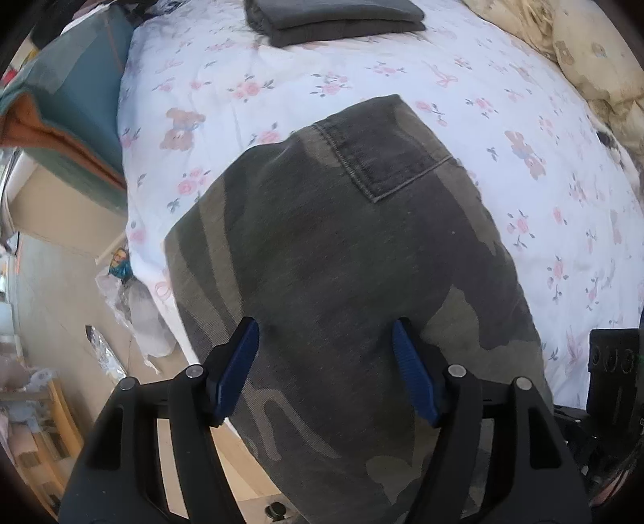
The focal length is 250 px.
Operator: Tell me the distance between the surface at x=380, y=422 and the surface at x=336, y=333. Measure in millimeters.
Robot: approx. 54 mm
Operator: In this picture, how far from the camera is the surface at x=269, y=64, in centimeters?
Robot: approx. 24.3 cm
